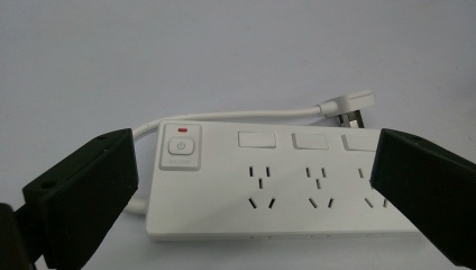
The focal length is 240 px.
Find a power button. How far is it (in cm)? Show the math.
Location: (181, 143)
Endpoints: (168, 146), (193, 146)
Size in the image = 193 - 168 = 25 px
True size ≈ 1.8 cm
Distance = focal length * true size / size in the image = 240 * 1.8 / 25 = 17.3 cm
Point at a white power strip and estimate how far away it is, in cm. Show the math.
Location: (253, 181)
Endpoints: (281, 125), (281, 237)
Size in the image = 237 - 125 = 112 px
True size ≈ 8.6 cm
Distance = focal length * true size / size in the image = 240 * 8.6 / 112 = 18.4 cm
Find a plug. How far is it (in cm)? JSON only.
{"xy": [350, 102], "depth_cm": 21.2}
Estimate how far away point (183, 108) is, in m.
0.228
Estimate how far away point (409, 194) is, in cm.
8.0
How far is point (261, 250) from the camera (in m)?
0.178
